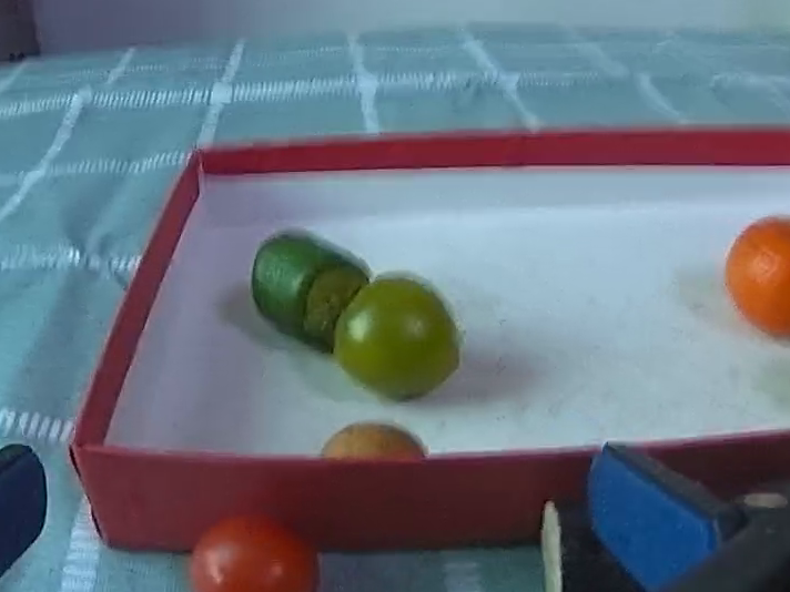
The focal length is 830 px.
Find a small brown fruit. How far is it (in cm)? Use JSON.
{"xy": [374, 442], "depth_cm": 18.6}
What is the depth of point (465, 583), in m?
0.179
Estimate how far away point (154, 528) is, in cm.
18.2
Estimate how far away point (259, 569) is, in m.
0.162
